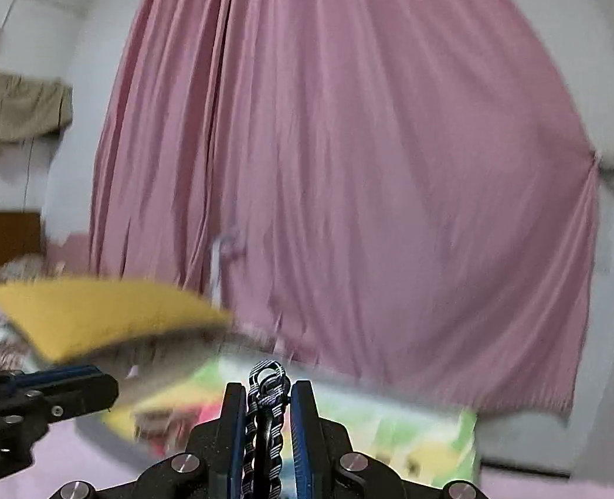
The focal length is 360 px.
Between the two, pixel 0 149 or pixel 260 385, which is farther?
pixel 0 149

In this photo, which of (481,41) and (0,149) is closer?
(481,41)

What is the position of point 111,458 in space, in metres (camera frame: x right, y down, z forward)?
(-0.164, 0.174, 0.235)

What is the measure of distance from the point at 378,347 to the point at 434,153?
76.8cm

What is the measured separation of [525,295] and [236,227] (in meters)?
1.232

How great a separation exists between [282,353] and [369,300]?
0.388 m

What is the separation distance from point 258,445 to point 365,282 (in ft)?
4.235

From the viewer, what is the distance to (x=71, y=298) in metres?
0.639

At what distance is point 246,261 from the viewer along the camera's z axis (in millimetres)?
1583

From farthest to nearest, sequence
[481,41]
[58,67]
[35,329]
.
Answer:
1. [58,67]
2. [481,41]
3. [35,329]

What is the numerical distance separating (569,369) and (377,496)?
147.3 cm

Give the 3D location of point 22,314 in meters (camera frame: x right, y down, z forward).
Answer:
(-0.553, 0.109, 0.535)

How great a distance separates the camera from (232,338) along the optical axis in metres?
1.055

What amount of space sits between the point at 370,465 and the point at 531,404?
57.68 inches

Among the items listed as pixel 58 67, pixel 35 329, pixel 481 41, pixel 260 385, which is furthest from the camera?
pixel 58 67

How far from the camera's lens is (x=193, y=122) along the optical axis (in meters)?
1.587

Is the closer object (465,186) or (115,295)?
(115,295)

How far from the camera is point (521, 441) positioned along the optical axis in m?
1.145

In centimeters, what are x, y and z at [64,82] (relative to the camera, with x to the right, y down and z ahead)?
(-182.7, -142.1, 216.0)

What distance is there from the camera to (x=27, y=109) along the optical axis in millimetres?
1853

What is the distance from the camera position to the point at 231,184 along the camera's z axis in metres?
1.596

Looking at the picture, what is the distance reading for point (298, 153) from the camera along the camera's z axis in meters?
1.451

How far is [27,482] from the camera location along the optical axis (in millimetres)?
167
